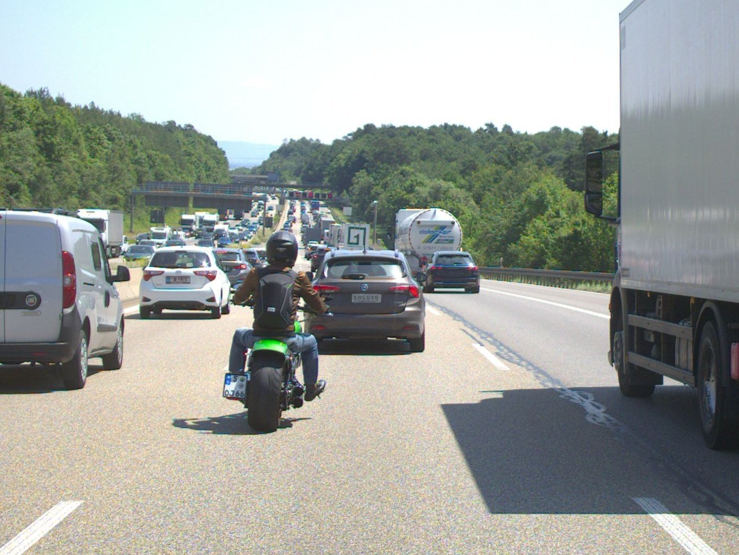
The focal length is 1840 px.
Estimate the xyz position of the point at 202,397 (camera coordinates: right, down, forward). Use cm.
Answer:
(-171, 121, 1883)

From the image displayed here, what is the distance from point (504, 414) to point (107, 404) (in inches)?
152

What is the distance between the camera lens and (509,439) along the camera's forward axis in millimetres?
15067

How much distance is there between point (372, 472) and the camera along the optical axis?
12.5 metres

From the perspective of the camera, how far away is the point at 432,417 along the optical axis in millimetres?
16806

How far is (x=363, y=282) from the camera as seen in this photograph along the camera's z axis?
25.5 metres

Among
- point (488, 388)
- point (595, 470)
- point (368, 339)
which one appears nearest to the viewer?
point (595, 470)

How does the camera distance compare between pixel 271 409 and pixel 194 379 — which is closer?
pixel 271 409

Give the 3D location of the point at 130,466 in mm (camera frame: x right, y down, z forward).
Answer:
(-1665, 1311, 12902)

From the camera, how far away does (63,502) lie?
1113 centimetres

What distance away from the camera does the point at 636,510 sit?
35.9ft

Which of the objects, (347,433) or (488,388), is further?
(488,388)

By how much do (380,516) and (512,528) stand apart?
83 centimetres

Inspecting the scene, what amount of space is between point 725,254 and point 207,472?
4.13m

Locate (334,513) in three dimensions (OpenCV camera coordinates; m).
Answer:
(-0.20, 1.36, 10.69)

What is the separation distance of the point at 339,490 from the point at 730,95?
14.2 feet

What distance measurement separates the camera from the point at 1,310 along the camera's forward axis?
60.6 feet

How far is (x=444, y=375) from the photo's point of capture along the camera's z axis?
73.2 ft

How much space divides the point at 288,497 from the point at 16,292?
7.88 metres

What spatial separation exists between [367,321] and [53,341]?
7278 millimetres

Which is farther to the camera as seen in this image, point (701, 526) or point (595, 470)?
point (595, 470)

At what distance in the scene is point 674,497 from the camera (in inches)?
454

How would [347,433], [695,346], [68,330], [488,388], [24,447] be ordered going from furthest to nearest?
[488,388] → [68,330] → [695,346] → [347,433] → [24,447]
